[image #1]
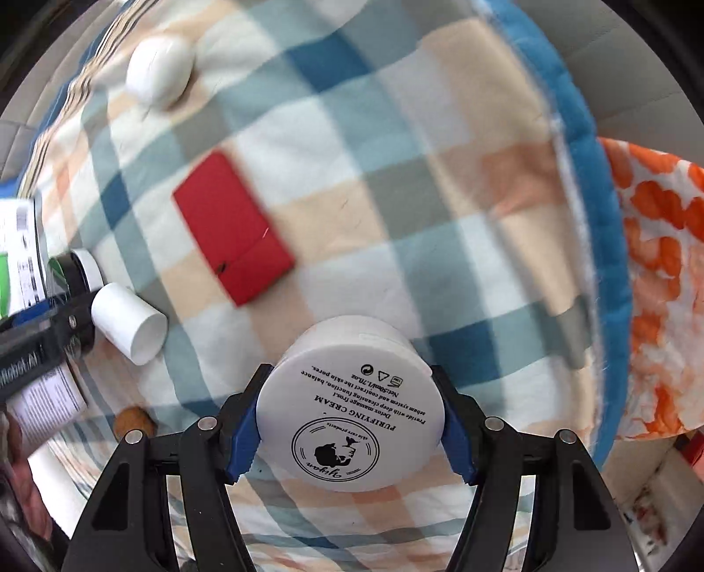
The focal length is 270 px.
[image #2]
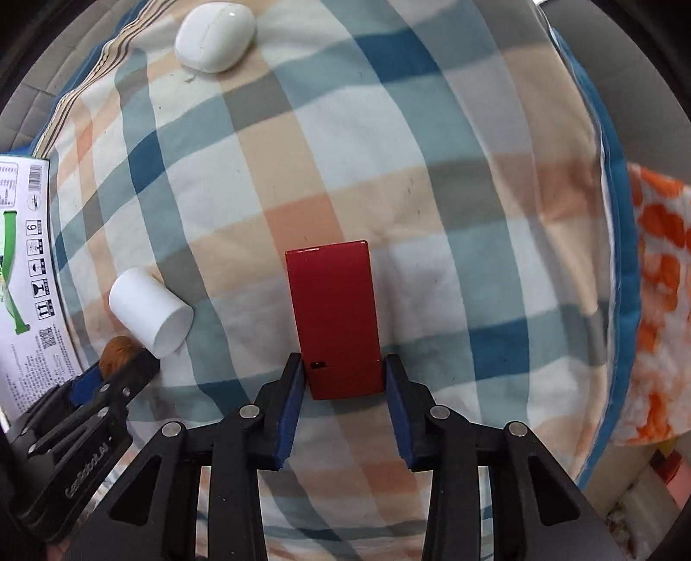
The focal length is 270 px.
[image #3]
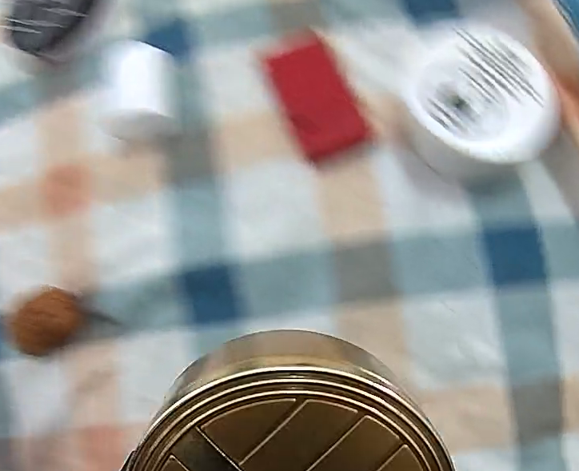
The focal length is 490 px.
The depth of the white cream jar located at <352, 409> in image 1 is eight centimetres.
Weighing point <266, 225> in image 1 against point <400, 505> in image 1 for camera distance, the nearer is point <266, 225> in image 1.
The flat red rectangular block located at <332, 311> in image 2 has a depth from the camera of ten centimetres.
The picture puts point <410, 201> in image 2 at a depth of ten centimetres.
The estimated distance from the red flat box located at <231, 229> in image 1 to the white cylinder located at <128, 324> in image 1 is eight centimetres.
